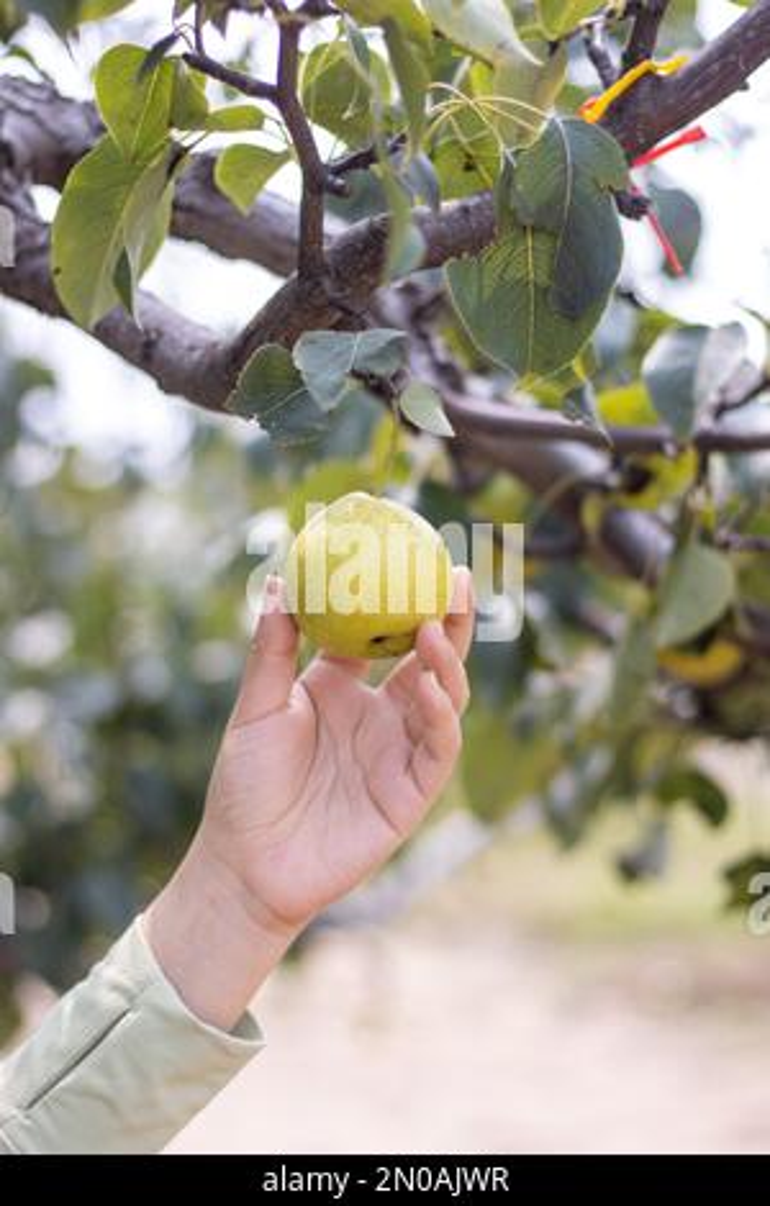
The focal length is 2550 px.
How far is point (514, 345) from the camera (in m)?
1.04
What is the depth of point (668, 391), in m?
1.38
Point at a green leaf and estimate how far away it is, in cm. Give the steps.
Position in the image: (573, 206)
Edges: (560, 119), (586, 309)
Size in pixels = sqrt((586 - 560)^2 + (309 - 119)^2) = 192 px
True size ≈ 7.6 cm
Depth = focal length * true size / size in pixels = 2550 * 7.6 / 192 = 100.9 cm
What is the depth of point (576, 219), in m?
1.01
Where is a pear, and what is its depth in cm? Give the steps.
Position in the image: (368, 576)
Edges: (296, 617), (440, 537)
Size in pixels = sqrt((440 - 296)^2 + (617 - 537)^2) = 165 px
True size ≈ 7.0 cm
Depth = focal length * true size / size in pixels = 2550 * 7.0 / 165 = 108.2 cm
